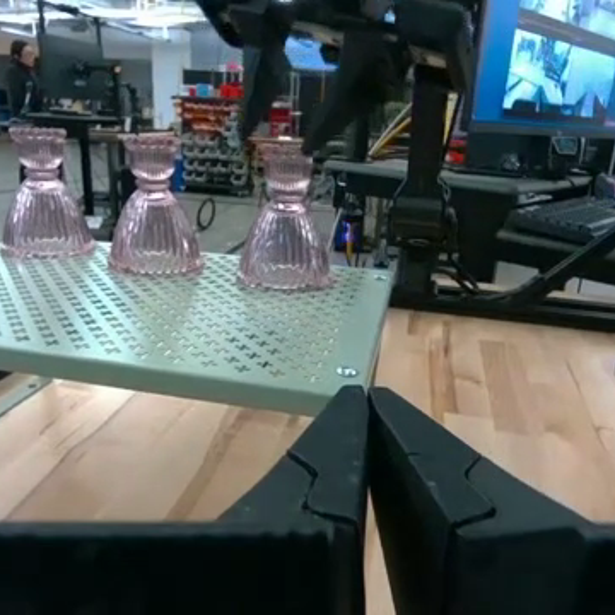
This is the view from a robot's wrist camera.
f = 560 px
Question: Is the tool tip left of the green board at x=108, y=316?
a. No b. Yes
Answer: a.

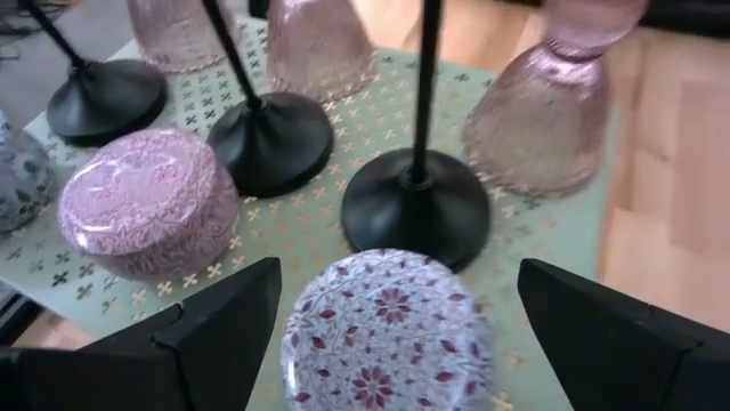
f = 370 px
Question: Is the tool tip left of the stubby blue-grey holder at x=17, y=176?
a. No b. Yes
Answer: a.

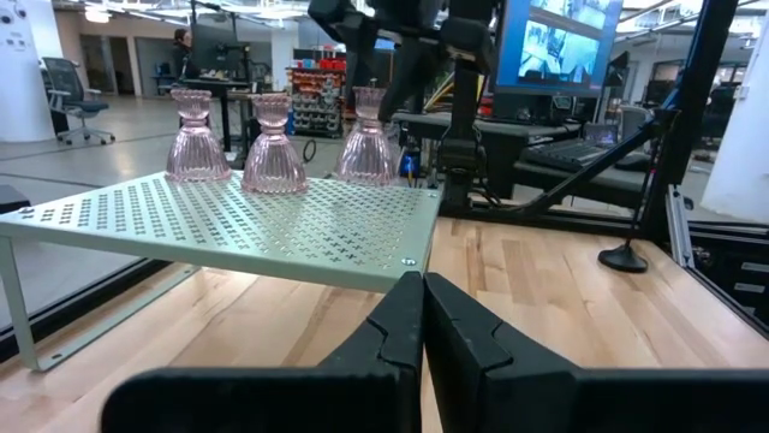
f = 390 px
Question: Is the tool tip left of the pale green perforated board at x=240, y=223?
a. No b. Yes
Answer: a.

